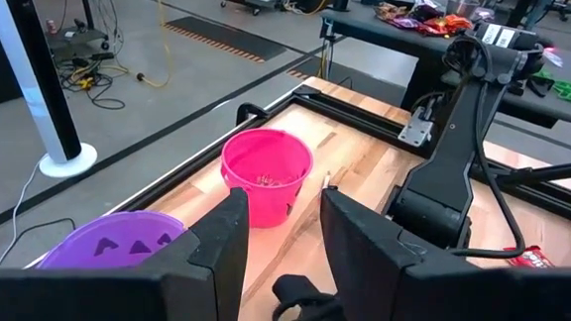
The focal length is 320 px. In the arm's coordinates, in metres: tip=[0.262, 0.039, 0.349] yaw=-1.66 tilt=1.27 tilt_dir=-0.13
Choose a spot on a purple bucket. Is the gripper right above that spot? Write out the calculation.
Purple bucket: pixel (113, 242)
Spot straight below the gripper: below the picture
Gap right in the picture ≈ -0.158 m
Gap up in the picture ≈ 0.168 m
Picture right, in the arm's axes = (cos(yaw), sin(yaw)) = (cos(-1.66), sin(-1.66)) = (-0.089, -0.996)
Picture up, in the arm's axes = (-sin(yaw), cos(yaw)) = (0.996, -0.089)
Move = gap right * picture right + gap up * picture up = -0.158 * (-0.089, -0.996) + 0.168 * (0.996, -0.089) = (0.181, 0.142) m
Goal = tip + move = (0.262, 0.039) + (0.181, 0.142) = (0.443, 0.181) m
Distance to move = sqrt(0.181^2 + 0.142^2) = 0.230 m
Lined up (within 0.02 m)? 0.230 >= 0.02, so no
